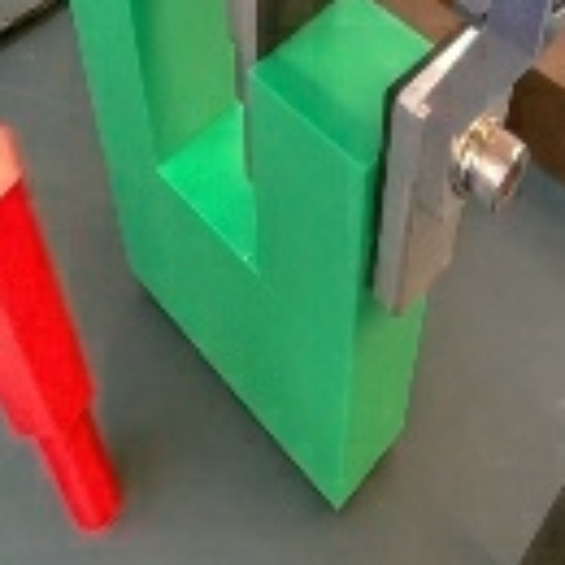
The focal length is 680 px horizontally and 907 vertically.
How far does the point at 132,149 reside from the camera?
211mm

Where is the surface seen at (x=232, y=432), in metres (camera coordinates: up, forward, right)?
(-0.036, 0.213, -0.016)

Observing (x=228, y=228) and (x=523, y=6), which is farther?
(x=228, y=228)

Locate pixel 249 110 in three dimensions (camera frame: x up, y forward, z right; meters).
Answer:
(0.028, 0.154, -0.007)

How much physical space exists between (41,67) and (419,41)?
8.23 inches

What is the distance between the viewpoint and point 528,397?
0.712 feet

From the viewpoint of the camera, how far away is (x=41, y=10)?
0.325 meters

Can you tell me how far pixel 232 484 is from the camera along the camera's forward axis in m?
0.204

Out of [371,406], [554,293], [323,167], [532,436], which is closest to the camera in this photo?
[323,167]

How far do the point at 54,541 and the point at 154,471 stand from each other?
3.2cm

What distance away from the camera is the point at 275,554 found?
193 millimetres

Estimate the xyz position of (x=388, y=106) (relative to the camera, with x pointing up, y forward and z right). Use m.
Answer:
(0.025, 0.133, 0.021)

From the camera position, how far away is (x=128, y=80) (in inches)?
7.63

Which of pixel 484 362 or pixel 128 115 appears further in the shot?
pixel 484 362

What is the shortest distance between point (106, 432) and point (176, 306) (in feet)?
0.122

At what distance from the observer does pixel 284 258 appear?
0.168 metres

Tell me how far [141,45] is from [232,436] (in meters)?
0.091

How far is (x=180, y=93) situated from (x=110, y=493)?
0.290ft

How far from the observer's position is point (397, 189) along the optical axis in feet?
0.427

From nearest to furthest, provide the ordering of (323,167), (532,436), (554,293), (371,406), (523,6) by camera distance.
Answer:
(523,6)
(323,167)
(371,406)
(532,436)
(554,293)

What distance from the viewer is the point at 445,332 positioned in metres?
0.231

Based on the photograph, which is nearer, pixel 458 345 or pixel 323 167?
pixel 323 167

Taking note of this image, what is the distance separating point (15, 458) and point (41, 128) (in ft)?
0.388
